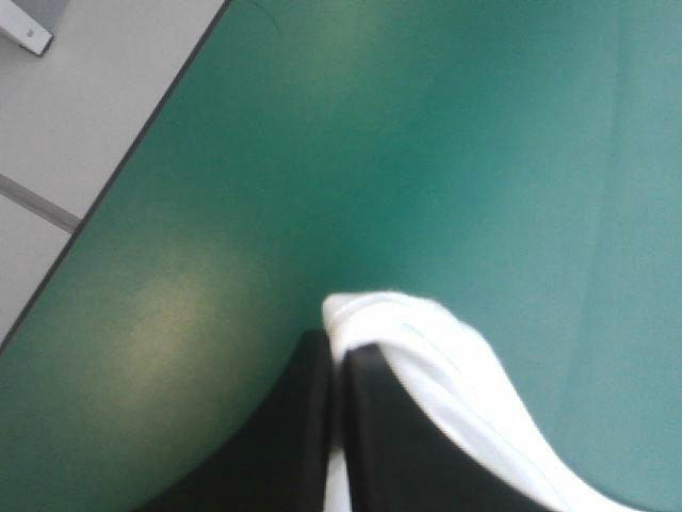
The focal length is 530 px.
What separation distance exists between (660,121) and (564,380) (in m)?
0.098

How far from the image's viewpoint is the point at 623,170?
19.0 centimetres

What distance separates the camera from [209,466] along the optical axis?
68mm

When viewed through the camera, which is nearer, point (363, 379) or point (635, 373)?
point (363, 379)

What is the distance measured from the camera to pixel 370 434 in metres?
0.077

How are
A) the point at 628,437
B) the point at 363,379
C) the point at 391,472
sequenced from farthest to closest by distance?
the point at 628,437 → the point at 363,379 → the point at 391,472

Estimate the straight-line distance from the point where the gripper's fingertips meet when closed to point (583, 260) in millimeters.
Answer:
102

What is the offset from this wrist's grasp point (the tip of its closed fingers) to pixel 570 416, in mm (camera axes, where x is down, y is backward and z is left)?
(29, -52, -74)

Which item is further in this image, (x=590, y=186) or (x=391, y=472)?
(x=590, y=186)

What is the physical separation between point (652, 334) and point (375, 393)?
13.1 cm

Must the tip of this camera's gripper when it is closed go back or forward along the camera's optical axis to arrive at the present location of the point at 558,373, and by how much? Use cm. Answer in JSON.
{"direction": "forward", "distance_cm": 5.4}

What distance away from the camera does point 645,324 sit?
17.7 cm

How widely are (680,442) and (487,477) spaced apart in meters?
0.147

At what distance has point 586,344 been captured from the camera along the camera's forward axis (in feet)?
0.576

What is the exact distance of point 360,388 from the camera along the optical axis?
0.090m

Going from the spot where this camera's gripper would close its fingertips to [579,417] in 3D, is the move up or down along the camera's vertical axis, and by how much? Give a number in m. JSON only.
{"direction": "down", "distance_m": 0.029}

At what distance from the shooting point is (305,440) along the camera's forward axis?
7.5 centimetres

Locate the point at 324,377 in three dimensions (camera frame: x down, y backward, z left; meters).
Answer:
(0.027, -0.095, 0.002)

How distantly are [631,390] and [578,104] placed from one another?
98mm

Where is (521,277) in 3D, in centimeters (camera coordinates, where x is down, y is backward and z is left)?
(1.6, -17.6, -6.2)

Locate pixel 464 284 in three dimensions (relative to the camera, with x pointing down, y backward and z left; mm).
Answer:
(18, -174, -42)

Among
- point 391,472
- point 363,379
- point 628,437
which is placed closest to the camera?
point 391,472

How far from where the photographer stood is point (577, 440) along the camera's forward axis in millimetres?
172

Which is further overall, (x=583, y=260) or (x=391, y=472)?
(x=583, y=260)

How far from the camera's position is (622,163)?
0.191m

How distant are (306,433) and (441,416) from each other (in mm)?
95

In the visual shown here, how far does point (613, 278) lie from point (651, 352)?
2.6cm
